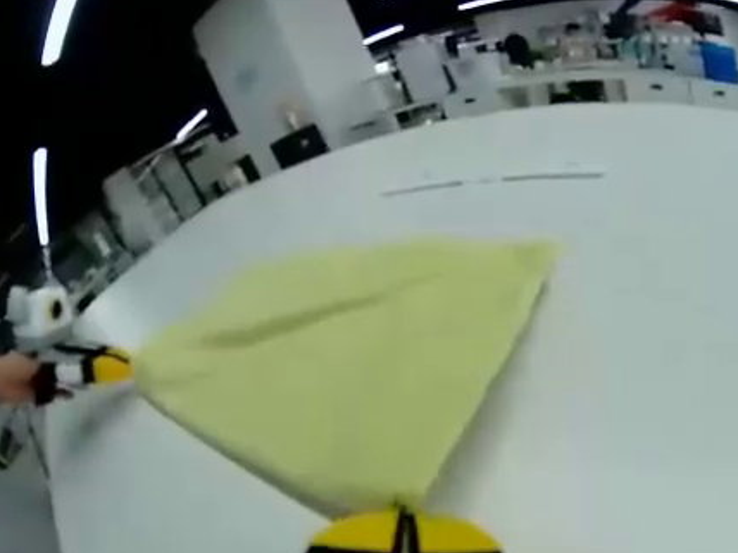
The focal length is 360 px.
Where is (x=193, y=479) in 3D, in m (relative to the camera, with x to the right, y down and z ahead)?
(-0.110, 0.116, 0.176)

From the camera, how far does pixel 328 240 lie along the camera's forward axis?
432 millimetres

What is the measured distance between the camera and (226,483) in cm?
16.4

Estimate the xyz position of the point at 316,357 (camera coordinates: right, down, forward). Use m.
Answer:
(-0.034, 0.051, 0.224)

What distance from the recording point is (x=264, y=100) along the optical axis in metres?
2.83

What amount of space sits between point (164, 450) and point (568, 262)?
31.6 cm

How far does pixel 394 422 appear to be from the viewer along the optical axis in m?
0.15

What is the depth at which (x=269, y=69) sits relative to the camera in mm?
2637

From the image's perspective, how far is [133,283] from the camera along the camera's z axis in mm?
953

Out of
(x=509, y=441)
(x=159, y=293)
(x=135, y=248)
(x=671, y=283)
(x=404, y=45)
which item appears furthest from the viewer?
(x=135, y=248)

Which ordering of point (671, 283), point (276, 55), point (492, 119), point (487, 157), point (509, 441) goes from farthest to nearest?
point (276, 55) > point (492, 119) > point (487, 157) > point (671, 283) > point (509, 441)

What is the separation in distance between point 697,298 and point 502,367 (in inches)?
5.08

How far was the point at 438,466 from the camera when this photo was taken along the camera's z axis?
0.410 ft

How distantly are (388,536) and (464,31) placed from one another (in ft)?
21.30

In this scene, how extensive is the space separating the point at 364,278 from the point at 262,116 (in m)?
3.15

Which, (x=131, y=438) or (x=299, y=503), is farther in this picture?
(x=131, y=438)

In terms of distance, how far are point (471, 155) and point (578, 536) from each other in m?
0.54

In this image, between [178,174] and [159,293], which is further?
[178,174]

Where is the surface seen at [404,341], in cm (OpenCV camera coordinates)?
(1.9, 3.6, 19.5)

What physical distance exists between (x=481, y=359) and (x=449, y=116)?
237.0cm

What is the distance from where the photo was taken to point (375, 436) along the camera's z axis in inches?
5.79

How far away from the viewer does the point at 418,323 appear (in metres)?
0.21
